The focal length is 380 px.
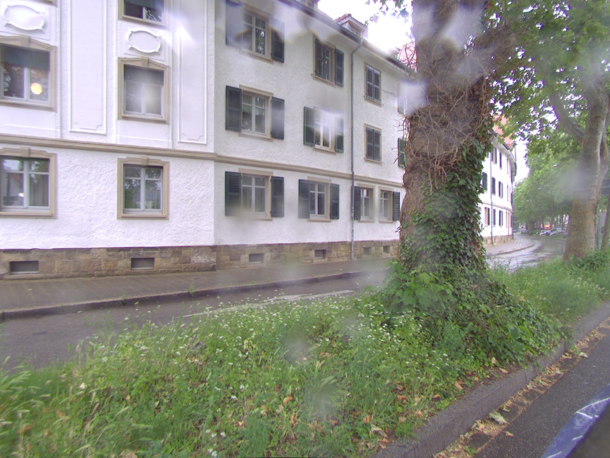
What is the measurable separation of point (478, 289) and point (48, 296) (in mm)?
9012

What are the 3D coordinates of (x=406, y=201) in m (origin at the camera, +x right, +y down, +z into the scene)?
(1.36, -0.35, 5.14)

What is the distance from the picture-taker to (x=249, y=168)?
45.4 feet

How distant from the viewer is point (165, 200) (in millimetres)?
11933

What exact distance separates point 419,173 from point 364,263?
10925 millimetres

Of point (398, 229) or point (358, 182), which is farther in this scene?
point (358, 182)

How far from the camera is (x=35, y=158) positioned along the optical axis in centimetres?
1044

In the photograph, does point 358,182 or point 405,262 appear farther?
point 358,182

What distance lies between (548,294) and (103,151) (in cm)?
1161

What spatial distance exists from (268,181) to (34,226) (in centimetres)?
772

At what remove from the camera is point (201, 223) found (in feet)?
41.0

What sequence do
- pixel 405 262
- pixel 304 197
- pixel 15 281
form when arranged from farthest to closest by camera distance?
pixel 304 197, pixel 15 281, pixel 405 262

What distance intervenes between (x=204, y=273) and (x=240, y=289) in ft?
8.06

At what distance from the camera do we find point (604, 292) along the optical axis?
7.37 m

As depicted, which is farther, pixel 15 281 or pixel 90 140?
pixel 90 140

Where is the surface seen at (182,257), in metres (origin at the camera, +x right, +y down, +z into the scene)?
(-3.99, 0.89, 12.12)

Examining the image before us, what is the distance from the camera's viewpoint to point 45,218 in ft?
34.3

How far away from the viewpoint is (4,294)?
26.5 feet

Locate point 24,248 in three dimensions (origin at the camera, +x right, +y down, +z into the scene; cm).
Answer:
(-780, 53, 1013)

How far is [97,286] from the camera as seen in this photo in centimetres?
925

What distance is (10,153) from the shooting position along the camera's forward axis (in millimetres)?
10048

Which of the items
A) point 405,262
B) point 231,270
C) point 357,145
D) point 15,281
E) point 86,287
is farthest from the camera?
point 357,145

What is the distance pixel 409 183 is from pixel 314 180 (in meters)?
11.2
